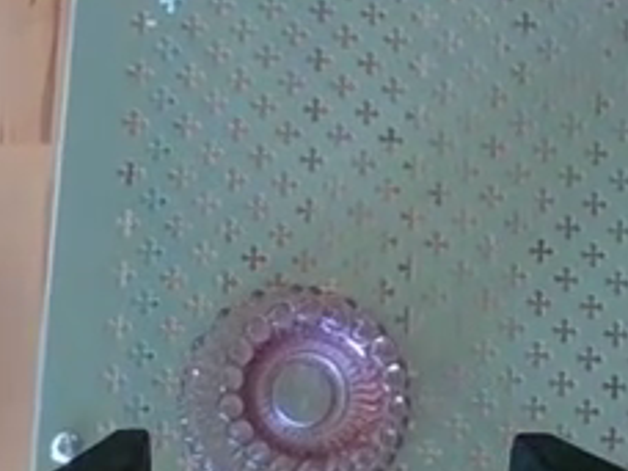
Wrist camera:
In three-dimensional space, how far apart are the spot at (92, 246) and the spot at (378, 86)?
=> Roughly 4.1 inches.
Find the distance between the spot at (196, 61) and the spot at (122, 20).
=> Roughly 1.1 inches.
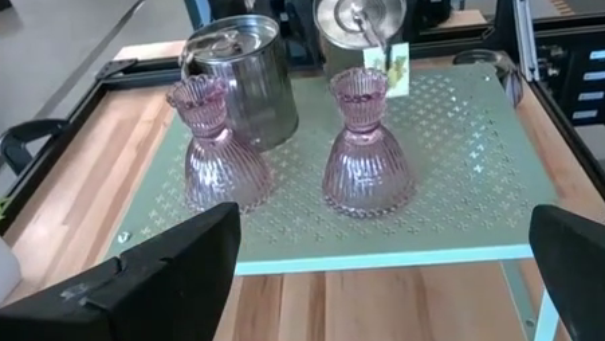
In three-dimensional space, how far apart are the spot at (48, 65) and the spot at (28, 78)?
=> Roughly 7.0 inches.
Find the distance between the spot at (70, 34) and the spot at (424, 329).
=> Roughly 151.9 inches.
